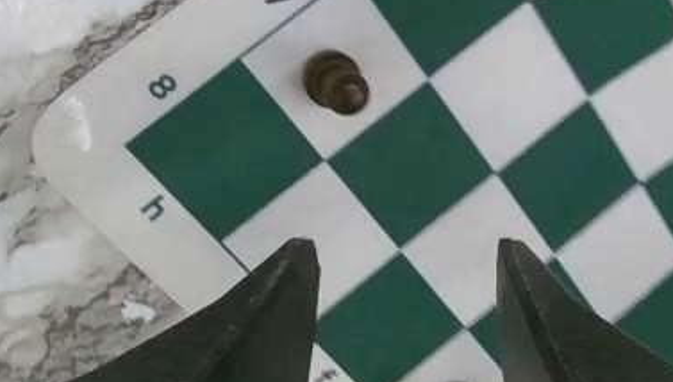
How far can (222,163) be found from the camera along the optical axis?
0.706 feet

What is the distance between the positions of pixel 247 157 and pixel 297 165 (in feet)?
0.045

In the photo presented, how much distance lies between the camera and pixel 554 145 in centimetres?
23.3

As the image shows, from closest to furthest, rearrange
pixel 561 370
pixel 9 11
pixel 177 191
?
pixel 561 370
pixel 9 11
pixel 177 191

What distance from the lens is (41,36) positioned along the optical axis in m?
0.197

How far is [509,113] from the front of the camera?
22.7 centimetres

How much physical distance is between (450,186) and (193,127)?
2.99 inches

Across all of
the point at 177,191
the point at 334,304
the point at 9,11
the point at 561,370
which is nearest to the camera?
the point at 561,370

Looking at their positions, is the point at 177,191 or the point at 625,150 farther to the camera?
the point at 625,150

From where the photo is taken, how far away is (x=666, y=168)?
24.3 cm

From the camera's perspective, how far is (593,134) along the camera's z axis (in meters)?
0.234

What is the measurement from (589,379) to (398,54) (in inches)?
5.84

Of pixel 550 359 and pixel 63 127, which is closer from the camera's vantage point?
pixel 550 359

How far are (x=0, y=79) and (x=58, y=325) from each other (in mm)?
68

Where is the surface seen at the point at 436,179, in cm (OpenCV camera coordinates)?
(3.0, -0.4, 22.9)

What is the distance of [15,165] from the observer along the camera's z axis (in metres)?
0.206

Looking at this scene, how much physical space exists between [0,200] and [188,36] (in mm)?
63

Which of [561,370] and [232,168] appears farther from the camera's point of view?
[232,168]

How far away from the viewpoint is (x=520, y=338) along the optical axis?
0.105m

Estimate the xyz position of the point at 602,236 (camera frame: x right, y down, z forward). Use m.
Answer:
(0.088, 0.015, 0.247)

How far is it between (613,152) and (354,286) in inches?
3.62

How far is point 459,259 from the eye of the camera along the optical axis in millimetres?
239

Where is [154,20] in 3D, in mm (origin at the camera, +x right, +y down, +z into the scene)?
(-45, -43, 201)
